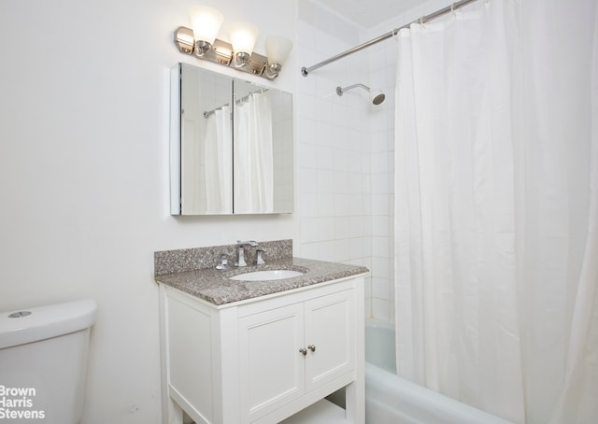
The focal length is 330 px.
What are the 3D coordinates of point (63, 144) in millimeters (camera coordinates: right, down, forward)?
(-843, -242, 1167)

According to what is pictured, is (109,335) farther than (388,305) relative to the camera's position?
No

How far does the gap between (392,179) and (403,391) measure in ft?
4.30

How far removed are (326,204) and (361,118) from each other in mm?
704

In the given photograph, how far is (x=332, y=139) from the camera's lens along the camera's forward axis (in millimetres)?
2098

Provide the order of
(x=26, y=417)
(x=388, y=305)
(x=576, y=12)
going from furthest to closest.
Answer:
(x=388, y=305) → (x=576, y=12) → (x=26, y=417)

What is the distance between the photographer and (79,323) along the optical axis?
1.03 metres

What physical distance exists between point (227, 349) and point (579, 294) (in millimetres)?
1220

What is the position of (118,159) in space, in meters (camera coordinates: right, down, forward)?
(-0.71, -0.21, 1.28)

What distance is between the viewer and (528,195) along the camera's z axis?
1320 mm

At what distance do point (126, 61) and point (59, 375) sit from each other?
115 centimetres

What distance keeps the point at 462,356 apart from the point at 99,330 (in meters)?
1.52

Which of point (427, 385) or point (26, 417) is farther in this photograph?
point (427, 385)

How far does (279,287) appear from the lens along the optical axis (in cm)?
116

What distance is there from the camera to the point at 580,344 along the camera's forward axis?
3.75 feet

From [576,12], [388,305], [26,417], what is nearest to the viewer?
[26,417]

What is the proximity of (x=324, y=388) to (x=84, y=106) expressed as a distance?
142cm

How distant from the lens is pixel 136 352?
51.9 inches

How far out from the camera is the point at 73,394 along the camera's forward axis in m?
1.03

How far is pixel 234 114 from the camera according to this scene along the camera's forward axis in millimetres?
1575

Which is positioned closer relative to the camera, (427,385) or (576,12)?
(576,12)

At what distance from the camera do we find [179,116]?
139 centimetres

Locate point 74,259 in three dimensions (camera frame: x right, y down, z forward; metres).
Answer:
(-0.81, 0.17, 1.18)
